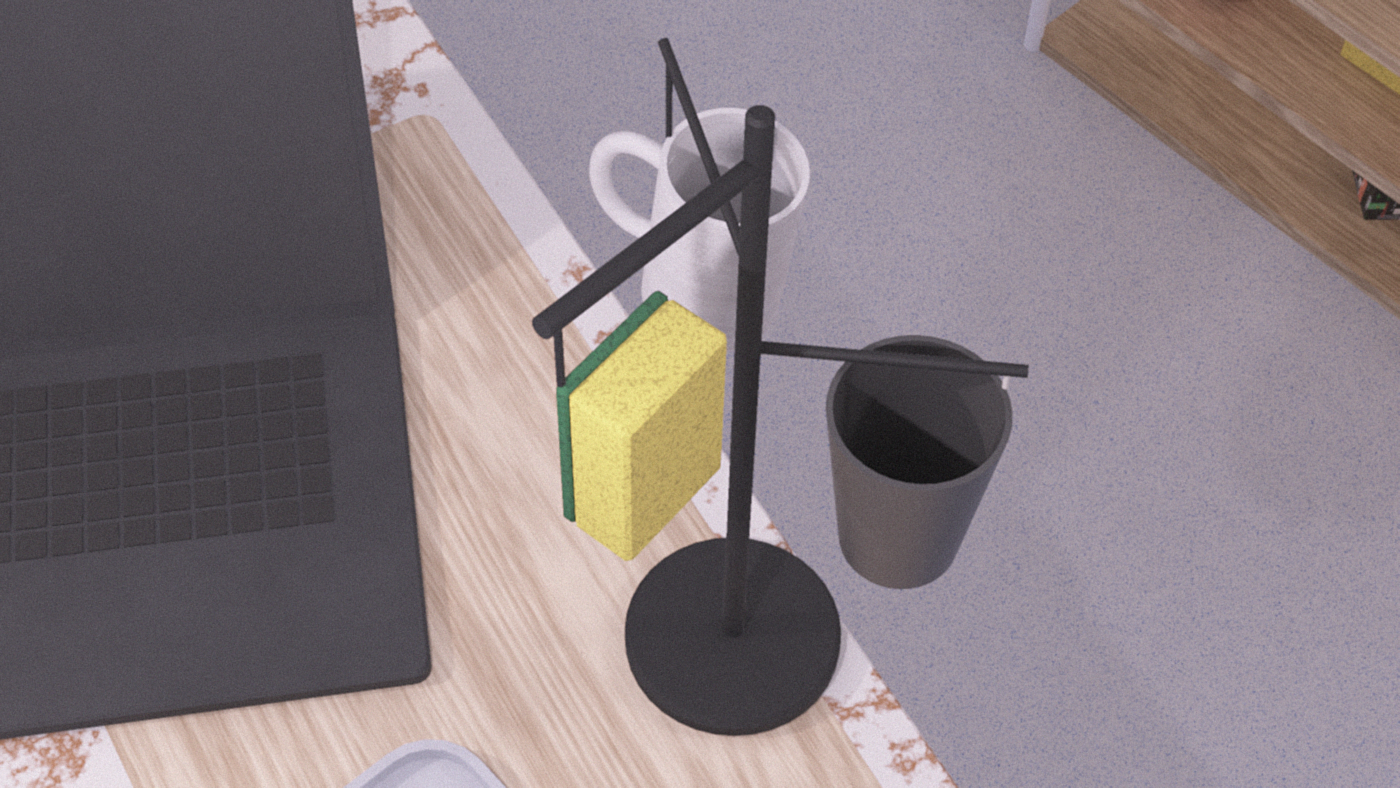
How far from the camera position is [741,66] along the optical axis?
93.44 inches

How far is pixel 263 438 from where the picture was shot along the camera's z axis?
1263 mm

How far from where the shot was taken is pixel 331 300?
1.304 m

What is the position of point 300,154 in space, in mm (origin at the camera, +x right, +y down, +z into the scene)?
(-219, -132, 1264)

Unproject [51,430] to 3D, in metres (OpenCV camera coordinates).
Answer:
(-0.356, 0.020, 1.265)

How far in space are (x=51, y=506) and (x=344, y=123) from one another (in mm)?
260

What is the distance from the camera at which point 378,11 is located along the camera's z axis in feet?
4.793

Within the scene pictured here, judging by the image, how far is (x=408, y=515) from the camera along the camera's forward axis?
1238mm

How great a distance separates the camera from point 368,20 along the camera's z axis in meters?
1.456

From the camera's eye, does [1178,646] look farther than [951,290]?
No

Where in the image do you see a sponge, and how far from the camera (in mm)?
(641, 424), 850 mm

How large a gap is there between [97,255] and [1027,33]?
1324mm

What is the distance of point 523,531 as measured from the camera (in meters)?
1.247

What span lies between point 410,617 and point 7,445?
251 millimetres

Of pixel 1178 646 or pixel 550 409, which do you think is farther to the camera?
pixel 1178 646

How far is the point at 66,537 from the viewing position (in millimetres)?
1226

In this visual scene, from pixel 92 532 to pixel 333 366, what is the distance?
16.1 centimetres
